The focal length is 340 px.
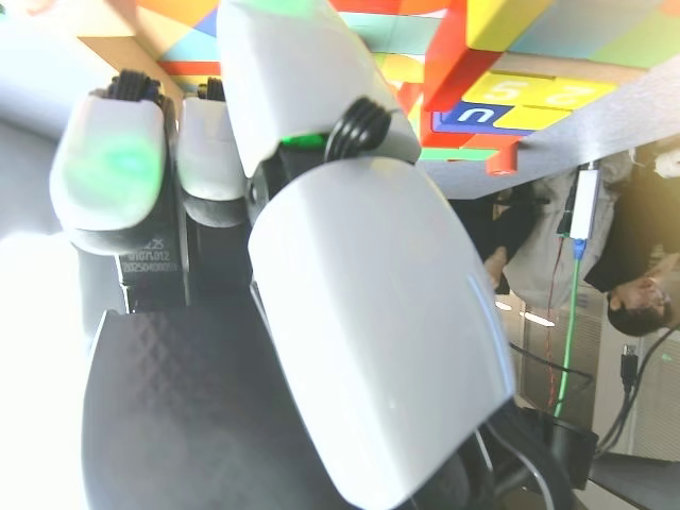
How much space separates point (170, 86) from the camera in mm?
198

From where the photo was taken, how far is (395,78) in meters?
0.20

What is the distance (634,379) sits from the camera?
0.38 m
